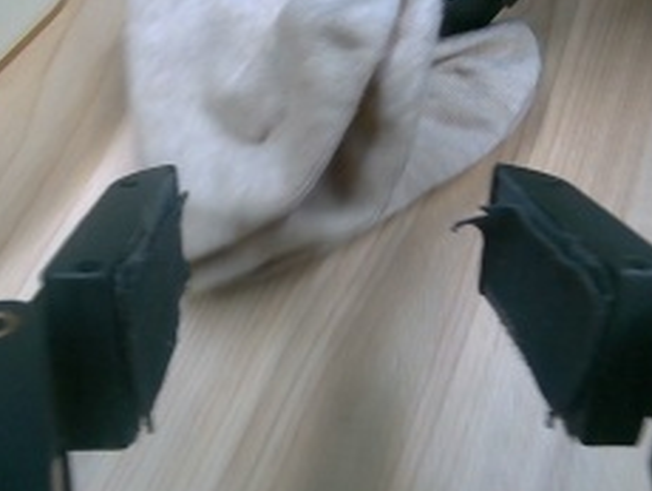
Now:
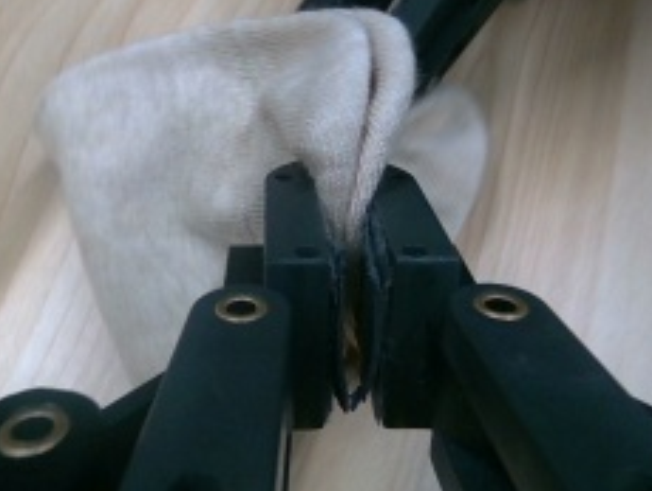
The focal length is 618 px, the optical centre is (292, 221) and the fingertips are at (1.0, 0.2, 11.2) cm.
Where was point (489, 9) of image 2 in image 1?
out of view
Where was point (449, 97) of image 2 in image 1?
[511, 28]
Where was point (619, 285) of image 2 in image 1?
out of view
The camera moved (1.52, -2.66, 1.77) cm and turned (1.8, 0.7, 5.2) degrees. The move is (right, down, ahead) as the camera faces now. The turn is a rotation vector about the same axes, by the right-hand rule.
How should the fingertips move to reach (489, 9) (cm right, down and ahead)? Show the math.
Same point in image 1: out of view, so can't triangulate
Depth ≈ 13.8 cm
Right of the camera = (x − centre x) × depth ÷ focal length = (489 − 292) × 13.8 ÷ 618 = 4.4 cm
Down from the camera = (y − centre y) × depth ÷ focal length = (9 − 221) × 13.8 ÷ 618 = -4.7 cm
From the fingertips = (right, down, depth) − fingertips = (4.4, -4.7, 13.8) − (1.0, 0.2, 11.2) = (3.4, -4.9, 2.6) cm
Between the fingers? no
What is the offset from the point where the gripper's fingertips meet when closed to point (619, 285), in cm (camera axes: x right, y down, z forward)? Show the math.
Same point in image 1: out of view, so can't triangulate
Depth ≈ 14.1 cm
Right of the camera = (x − centre x) × depth ÷ focal length = (619 − 292) × 14.1 ÷ 618 = 7.5 cm
Down from the camera = (y − centre y) × depth ÷ focal length = (285 − 221) × 14.1 ÷ 618 = 1.5 cm
From the fingertips = (right, down, depth) − fingertips = (7.5, 1.5, 14.1) − (1.0, 0.2, 11.2) = (6.5, 1.3, 2.9) cm
Between the fingers? no
